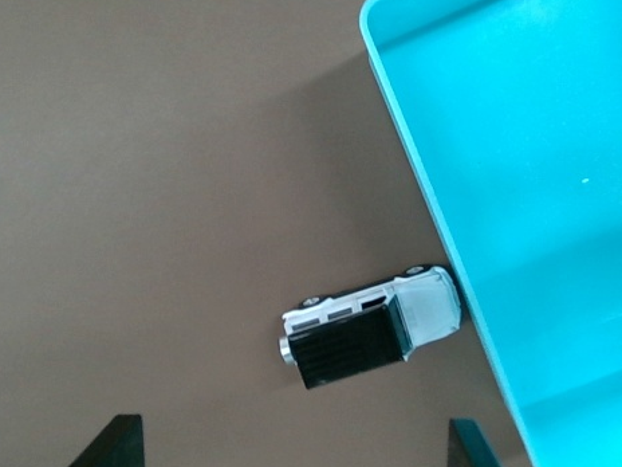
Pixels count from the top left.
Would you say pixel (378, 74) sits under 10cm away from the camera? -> no
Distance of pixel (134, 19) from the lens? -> About 36cm from the camera.
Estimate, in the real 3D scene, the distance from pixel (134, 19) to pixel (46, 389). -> Somewhere around 29cm.
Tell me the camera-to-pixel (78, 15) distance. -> Around 36cm.
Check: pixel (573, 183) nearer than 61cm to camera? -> yes
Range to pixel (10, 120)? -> Roughly 38cm.
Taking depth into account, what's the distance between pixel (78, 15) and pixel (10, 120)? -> ~9cm
